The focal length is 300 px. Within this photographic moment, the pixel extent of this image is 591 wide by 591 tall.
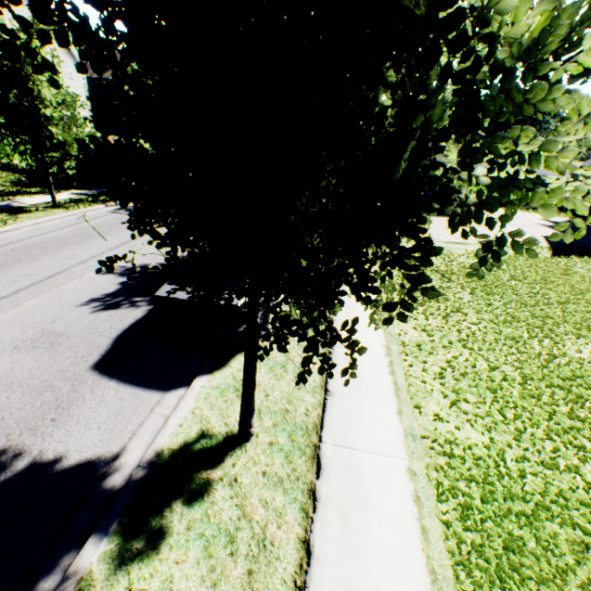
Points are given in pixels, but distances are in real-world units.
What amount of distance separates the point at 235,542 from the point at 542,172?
40.9 m

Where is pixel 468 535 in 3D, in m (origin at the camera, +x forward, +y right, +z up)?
(3.29, 1.92, -2.67)

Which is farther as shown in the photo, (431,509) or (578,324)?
(578,324)

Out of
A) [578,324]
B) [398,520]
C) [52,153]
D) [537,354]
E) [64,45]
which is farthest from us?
[52,153]

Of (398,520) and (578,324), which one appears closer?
(398,520)

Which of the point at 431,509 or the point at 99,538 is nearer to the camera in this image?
the point at 99,538

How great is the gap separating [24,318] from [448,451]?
7.91 metres

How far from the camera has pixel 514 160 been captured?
149 cm

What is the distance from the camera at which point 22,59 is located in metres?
10.00

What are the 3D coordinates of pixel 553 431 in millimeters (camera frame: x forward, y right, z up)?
(4751, 4145, -2190)

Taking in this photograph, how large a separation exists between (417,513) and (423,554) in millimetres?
389

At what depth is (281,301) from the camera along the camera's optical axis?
11.0 feet

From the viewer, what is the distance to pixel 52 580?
2.66m

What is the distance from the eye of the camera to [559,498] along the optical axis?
3794 millimetres

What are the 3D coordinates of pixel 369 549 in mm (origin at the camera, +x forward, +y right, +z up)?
(3033, 763, -2603)

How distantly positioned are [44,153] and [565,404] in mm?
17584

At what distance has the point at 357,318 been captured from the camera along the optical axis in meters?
1.63

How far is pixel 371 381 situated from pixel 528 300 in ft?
21.7

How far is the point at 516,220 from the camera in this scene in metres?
18.5

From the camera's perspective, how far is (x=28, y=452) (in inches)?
142

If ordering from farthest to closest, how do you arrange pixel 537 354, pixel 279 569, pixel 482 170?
pixel 537 354
pixel 279 569
pixel 482 170

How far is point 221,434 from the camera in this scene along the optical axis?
13.1 ft

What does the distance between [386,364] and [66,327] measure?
6233 mm
